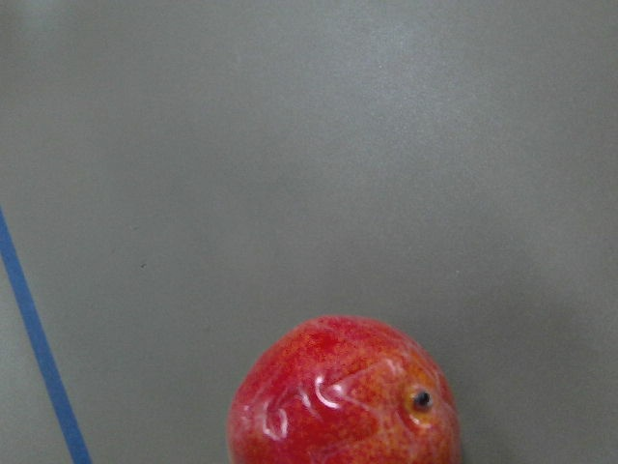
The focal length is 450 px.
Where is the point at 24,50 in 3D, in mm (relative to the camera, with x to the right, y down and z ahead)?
(-189, -119, 295)

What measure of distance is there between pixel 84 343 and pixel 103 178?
0.302 feet

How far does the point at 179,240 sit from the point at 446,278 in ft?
0.444

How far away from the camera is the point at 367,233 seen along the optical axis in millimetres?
208

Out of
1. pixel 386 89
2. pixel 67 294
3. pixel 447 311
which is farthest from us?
pixel 67 294

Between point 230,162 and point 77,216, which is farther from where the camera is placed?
point 77,216

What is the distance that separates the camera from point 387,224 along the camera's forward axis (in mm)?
206

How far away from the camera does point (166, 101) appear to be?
0.832ft

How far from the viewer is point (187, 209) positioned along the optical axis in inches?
9.31

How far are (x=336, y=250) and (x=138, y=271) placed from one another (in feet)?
0.354

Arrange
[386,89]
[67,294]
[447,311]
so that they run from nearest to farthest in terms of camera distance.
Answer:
[447,311]
[386,89]
[67,294]

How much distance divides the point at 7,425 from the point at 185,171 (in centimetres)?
16.9

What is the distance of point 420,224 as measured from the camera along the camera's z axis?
0.202 meters

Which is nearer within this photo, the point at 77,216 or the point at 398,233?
the point at 398,233

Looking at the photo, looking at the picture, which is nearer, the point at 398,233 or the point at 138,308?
the point at 398,233

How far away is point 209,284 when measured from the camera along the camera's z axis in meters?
0.224

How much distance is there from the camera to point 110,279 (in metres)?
0.241

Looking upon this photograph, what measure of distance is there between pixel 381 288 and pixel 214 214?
3.70 inches

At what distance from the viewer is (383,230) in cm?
20.6

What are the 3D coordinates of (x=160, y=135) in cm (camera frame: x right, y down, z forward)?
(-8.3, -5.3, 25.0)

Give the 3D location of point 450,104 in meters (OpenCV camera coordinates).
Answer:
(0.066, -0.059, 0.209)

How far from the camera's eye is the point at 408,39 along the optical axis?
0.221 metres

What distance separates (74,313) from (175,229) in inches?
2.89
